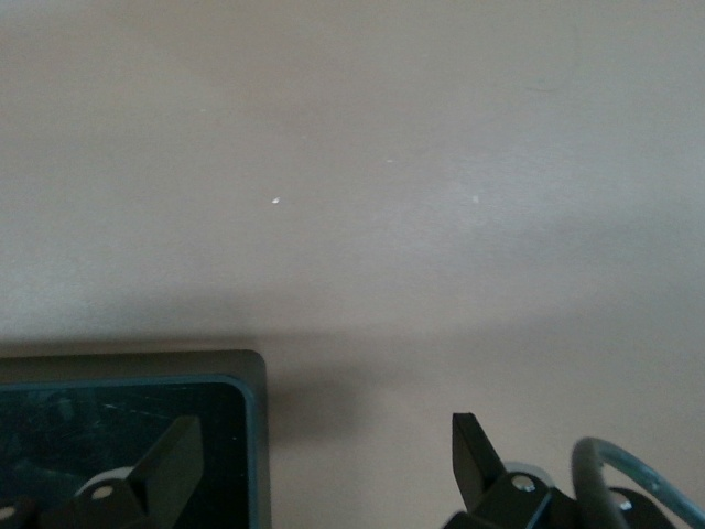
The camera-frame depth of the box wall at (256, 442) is 19 centimetres.
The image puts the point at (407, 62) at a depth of 29 centimetres.
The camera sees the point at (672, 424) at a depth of 31 centimetres.
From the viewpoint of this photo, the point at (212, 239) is 28 centimetres away.
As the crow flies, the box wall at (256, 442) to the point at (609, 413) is 25 centimetres.
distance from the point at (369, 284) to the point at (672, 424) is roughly 24 centimetres
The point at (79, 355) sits 28 centimetres from the camera.
